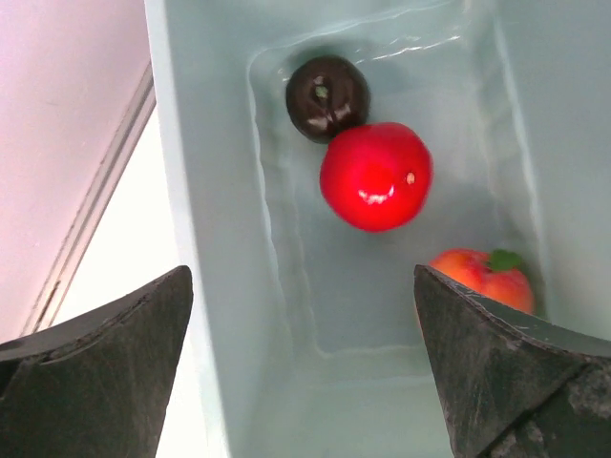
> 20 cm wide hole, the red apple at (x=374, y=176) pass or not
yep
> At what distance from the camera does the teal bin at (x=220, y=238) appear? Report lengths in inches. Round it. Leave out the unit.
8
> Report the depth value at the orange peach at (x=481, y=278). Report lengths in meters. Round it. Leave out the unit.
0.23
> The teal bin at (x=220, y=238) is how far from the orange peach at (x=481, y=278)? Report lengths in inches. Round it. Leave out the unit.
6
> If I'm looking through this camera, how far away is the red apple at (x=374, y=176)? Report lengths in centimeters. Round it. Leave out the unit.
23
